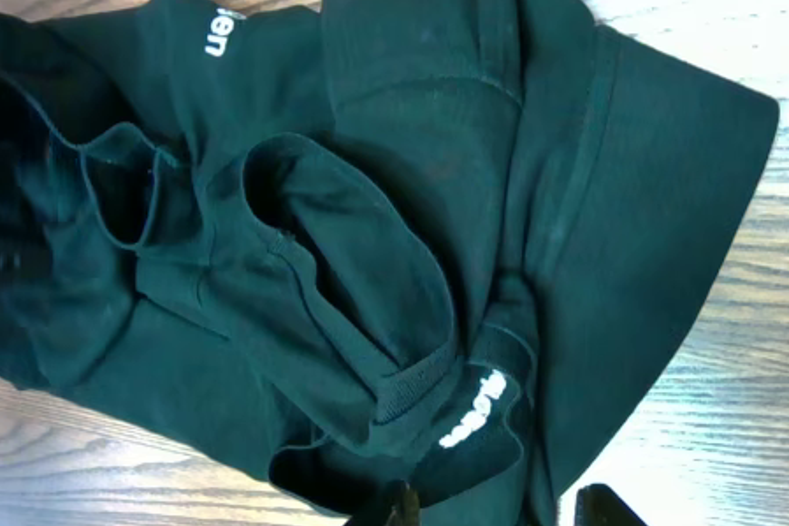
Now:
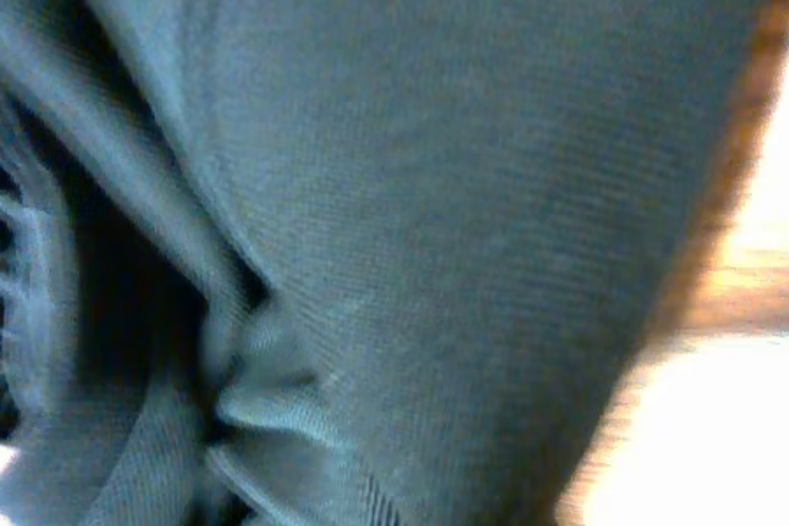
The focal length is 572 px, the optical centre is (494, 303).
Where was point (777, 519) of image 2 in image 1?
[749, 474]
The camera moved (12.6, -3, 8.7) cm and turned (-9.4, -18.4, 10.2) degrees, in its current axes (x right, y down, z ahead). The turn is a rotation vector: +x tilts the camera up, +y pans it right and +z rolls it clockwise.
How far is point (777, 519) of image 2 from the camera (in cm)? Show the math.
In image 1: (749, 474)
Lens distortion: small
Without the rotation = (749, 474) rotated by (9.4, 18.4, -10.2) degrees = (1028, 328)
Parallax in x = 1028 − 777 = 251 px
Pixels from centre = 1028 − 494 = 534 px
Depth = (focal length × move right − pixels from centre × move ahead) ÷ parallax = (572 × 12.6 − 534 × 8.7) ÷ 251 = (7207.2 − 4645.8) ÷ 251 = 2561.4 ÷ 251 = 10.2 cm
